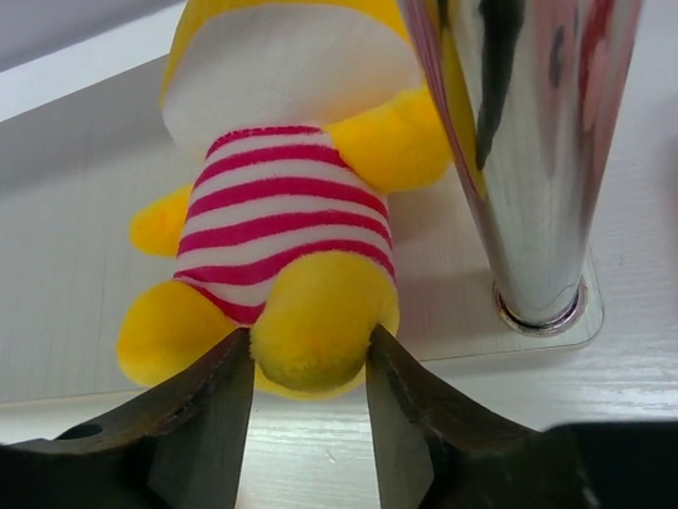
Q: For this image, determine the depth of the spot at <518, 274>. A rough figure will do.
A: The estimated depth of the spot at <518, 274> from the camera is 13 centimeters.
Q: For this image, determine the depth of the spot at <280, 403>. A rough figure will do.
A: The estimated depth of the spot at <280, 403> from the camera is 27 centimeters.
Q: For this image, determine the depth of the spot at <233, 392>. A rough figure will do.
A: The estimated depth of the spot at <233, 392> from the camera is 11 centimeters.
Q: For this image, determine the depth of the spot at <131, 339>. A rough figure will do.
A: The estimated depth of the spot at <131, 339> from the camera is 14 centimeters.
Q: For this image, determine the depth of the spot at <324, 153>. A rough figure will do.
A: The estimated depth of the spot at <324, 153> from the camera is 16 centimeters.
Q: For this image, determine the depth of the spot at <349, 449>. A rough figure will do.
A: The estimated depth of the spot at <349, 449> from the camera is 25 centimeters.
